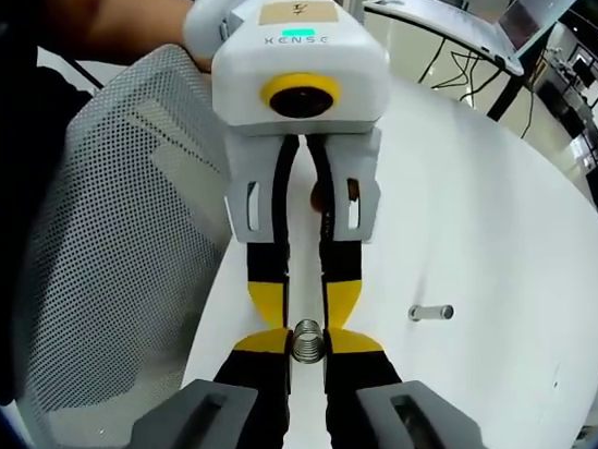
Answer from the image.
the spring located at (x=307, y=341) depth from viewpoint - 11 cm
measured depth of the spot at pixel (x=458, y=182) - 25 cm
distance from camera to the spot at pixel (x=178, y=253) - 21 cm
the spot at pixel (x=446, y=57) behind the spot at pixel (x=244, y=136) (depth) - 48 cm
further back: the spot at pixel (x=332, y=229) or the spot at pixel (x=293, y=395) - The spot at pixel (x=293, y=395)
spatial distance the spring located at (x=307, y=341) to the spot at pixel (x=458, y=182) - 28 cm
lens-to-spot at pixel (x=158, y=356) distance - 18 cm
